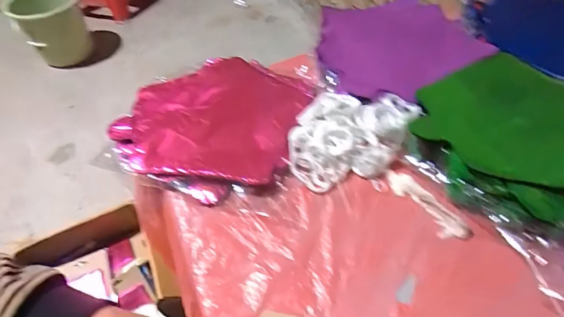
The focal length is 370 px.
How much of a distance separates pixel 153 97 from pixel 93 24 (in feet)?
5.953

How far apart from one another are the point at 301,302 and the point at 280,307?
20 millimetres

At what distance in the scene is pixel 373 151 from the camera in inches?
17.58

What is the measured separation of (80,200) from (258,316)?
1331mm

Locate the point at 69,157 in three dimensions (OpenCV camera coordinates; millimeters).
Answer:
(-835, -3, 1462)

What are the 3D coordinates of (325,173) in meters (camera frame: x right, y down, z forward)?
(0.052, 0.017, 0.443)

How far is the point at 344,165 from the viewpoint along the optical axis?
447mm

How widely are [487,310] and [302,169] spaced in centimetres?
23.1

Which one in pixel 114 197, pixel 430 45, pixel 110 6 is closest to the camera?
pixel 430 45

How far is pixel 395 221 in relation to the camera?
1.332ft

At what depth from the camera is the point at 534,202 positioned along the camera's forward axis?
36.5 cm

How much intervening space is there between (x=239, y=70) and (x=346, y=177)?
0.239 meters

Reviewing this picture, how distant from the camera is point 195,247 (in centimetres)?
40.0

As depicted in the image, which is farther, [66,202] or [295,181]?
[66,202]

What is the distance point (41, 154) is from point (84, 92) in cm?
34.9

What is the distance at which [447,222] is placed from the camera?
402mm

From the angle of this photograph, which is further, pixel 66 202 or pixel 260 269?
pixel 66 202

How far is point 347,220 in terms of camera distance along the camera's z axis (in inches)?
16.28

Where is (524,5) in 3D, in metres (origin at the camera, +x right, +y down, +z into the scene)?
(0.415, -0.263, 0.636)

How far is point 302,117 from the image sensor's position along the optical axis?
48.4 cm

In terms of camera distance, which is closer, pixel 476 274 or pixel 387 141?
pixel 476 274

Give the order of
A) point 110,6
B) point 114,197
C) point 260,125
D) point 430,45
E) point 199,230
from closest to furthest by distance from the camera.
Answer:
point 199,230
point 260,125
point 430,45
point 114,197
point 110,6

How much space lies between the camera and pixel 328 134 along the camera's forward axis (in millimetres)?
448
